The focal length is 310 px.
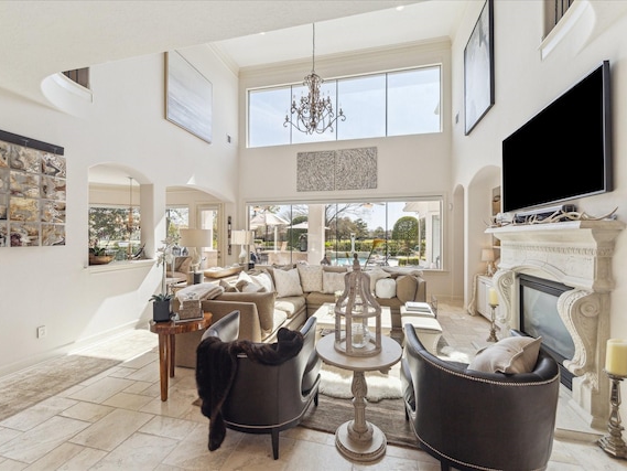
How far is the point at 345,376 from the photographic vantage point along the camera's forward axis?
2.93 m

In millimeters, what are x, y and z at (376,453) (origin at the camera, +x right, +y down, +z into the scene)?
(385, 1341, 1896)

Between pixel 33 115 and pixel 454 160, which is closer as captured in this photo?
pixel 33 115

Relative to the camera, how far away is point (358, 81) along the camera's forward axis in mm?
7181

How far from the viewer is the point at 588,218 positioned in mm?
2217

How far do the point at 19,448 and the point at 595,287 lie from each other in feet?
13.2

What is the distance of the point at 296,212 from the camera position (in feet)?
25.0

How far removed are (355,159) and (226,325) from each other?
5.63 metres

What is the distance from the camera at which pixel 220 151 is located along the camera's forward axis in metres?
6.86

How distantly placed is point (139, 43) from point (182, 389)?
2804 mm

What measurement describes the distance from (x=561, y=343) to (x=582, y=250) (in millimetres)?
1072

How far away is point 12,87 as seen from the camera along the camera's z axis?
280 centimetres

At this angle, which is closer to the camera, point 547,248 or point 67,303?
point 547,248

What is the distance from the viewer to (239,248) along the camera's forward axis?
753 centimetres

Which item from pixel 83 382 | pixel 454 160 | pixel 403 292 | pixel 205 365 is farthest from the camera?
pixel 454 160

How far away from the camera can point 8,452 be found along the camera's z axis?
192 cm

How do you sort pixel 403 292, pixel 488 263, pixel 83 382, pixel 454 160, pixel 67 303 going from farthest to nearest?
pixel 454 160
pixel 488 263
pixel 403 292
pixel 67 303
pixel 83 382

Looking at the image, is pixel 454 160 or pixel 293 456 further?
pixel 454 160

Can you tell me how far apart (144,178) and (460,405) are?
4839mm

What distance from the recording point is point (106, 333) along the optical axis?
3903mm

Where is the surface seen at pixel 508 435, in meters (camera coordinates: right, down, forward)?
(0.94, 0.96, 1.50)

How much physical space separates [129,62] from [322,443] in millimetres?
5166

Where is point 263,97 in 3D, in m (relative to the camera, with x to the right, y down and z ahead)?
(-1.26, -3.49, 7.75)
